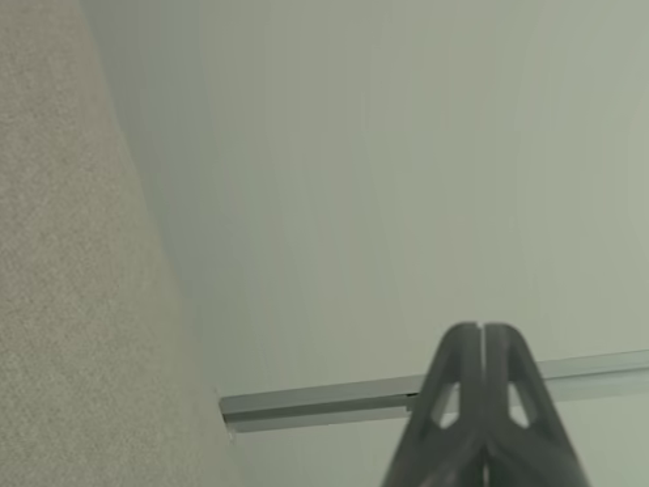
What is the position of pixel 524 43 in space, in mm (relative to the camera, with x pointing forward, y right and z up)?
(608, 191, 195)

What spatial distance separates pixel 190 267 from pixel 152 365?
36.3cm

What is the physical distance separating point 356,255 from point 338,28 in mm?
235

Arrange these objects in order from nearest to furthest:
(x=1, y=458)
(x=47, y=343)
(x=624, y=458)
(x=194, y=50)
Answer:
(x=1, y=458)
(x=47, y=343)
(x=194, y=50)
(x=624, y=458)

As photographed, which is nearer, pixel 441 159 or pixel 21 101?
pixel 21 101

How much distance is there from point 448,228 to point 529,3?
0.242 metres

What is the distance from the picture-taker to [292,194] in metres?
0.701

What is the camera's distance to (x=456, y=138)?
25.75 inches

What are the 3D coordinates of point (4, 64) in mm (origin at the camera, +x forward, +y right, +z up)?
(312, -130, 74)

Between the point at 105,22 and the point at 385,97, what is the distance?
0.840ft

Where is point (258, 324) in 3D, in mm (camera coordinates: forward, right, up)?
(771, -72, -93)

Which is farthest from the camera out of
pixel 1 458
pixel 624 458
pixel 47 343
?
pixel 624 458

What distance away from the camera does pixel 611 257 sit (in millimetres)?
685

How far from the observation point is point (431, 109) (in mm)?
647

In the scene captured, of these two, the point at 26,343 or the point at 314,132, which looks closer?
the point at 26,343

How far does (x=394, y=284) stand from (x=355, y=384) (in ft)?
0.484

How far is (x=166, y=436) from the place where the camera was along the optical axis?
38.6 centimetres

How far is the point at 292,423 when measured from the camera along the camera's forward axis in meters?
0.835

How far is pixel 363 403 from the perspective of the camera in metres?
0.808

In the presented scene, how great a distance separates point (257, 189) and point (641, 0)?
0.426m

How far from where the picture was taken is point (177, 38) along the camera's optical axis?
653 mm

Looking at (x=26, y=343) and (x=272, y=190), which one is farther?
(x=272, y=190)

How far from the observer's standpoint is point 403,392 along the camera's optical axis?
0.790 meters
